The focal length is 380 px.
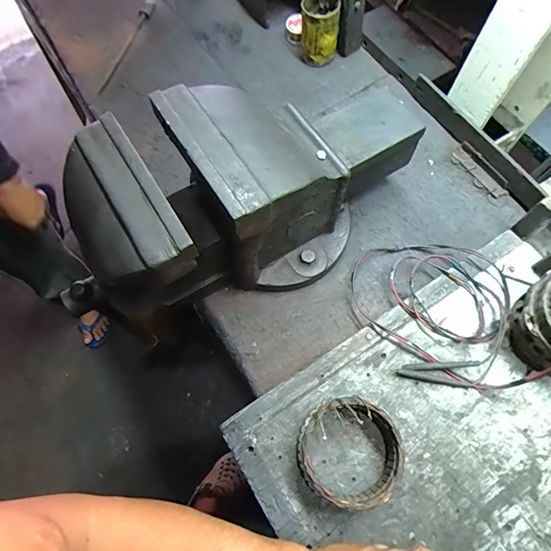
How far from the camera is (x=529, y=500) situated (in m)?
0.508

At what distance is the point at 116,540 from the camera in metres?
0.338

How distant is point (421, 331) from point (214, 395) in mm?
934

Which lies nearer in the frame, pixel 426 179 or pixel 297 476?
pixel 297 476

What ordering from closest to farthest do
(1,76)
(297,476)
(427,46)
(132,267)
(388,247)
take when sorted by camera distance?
(132,267) < (297,476) < (388,247) < (427,46) < (1,76)

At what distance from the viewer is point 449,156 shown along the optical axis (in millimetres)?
754

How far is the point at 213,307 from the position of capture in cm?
61.8

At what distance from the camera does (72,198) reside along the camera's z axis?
1.389ft

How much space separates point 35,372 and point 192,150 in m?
1.327

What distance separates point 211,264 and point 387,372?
11.93 inches

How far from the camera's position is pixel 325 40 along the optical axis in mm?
777

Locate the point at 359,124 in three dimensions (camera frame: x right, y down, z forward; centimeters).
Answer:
(12.8, -23.1, 58.8)

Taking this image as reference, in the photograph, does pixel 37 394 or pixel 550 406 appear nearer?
pixel 550 406

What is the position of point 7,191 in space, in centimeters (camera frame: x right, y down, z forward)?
(-50.4, -15.9, 72.3)

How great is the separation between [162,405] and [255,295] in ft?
2.885

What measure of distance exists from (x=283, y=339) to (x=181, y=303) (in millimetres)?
749

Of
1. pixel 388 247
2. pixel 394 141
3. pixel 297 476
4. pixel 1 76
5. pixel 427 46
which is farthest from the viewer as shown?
pixel 1 76

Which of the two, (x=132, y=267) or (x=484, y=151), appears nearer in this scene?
(x=132, y=267)

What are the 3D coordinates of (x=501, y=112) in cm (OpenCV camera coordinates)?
(62.7, -45.1, 106.6)

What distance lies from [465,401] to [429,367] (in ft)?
0.215

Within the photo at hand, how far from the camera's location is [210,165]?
40.4 centimetres

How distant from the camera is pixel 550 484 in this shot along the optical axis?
51.4 cm

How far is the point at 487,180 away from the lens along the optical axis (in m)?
0.718
